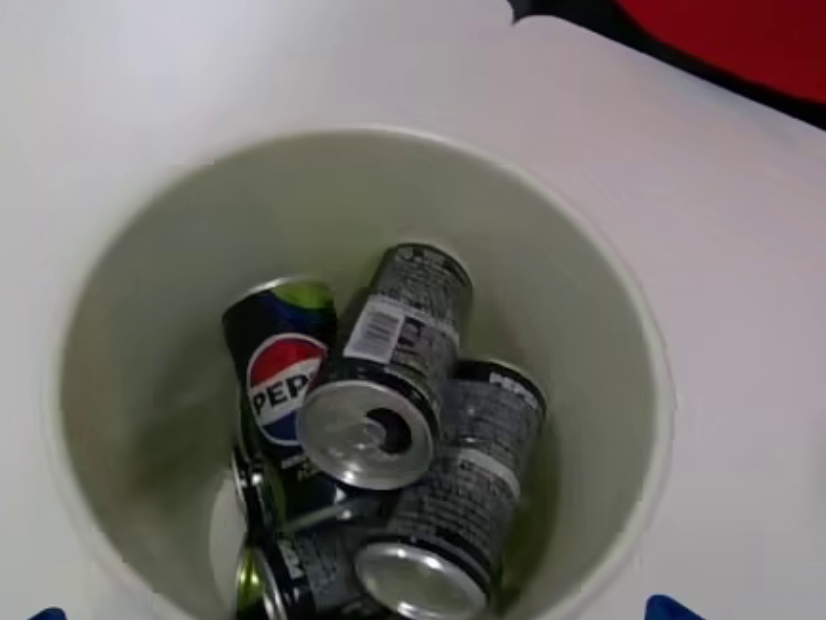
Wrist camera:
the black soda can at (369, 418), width 46 mm
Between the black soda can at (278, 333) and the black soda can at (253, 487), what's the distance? 70 mm
